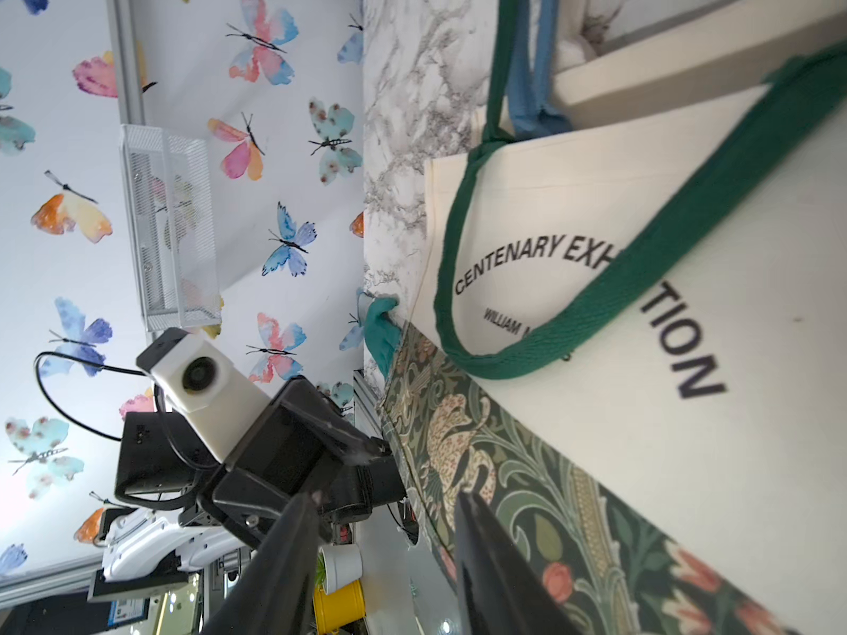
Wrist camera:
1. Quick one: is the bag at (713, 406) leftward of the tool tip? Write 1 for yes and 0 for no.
0
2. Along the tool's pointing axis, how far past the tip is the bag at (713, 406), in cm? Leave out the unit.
2.6
